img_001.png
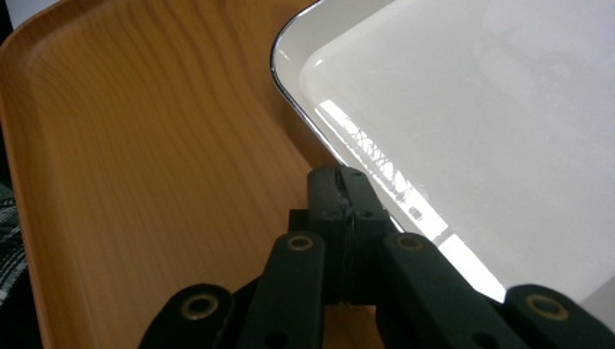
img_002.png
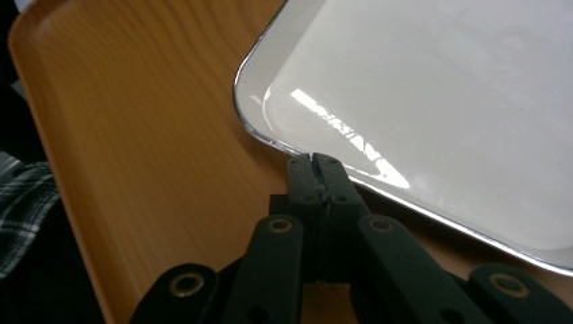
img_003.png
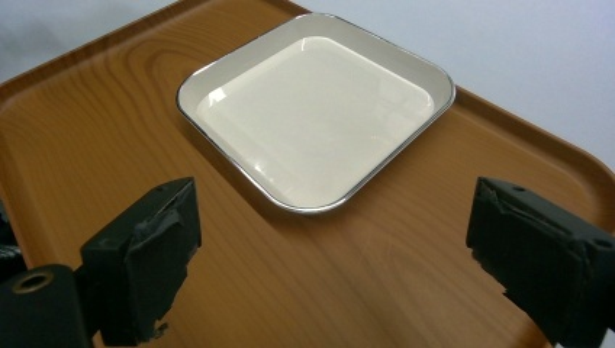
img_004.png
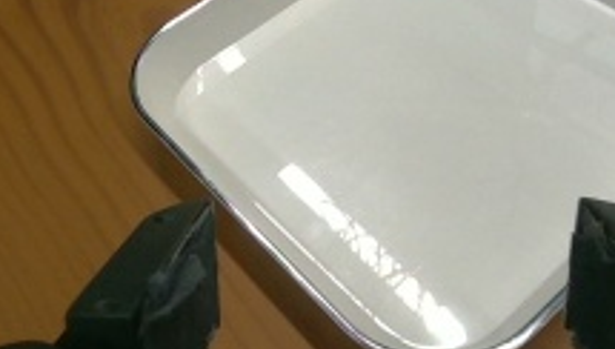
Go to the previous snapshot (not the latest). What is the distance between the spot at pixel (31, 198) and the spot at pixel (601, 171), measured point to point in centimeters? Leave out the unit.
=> 34.1
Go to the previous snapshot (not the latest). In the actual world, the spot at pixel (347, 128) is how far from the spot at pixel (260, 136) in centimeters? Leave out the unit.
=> 6.0
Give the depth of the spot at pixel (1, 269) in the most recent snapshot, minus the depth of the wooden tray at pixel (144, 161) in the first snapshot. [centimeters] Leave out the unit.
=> 5.0
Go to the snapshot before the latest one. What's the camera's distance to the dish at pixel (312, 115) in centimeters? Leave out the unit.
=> 22.4
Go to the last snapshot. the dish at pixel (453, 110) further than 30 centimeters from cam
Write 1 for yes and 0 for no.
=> 0
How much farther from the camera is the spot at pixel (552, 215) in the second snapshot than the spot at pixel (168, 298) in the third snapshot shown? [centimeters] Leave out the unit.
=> 2.7
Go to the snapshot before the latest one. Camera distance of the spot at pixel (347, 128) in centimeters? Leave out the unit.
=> 21.5
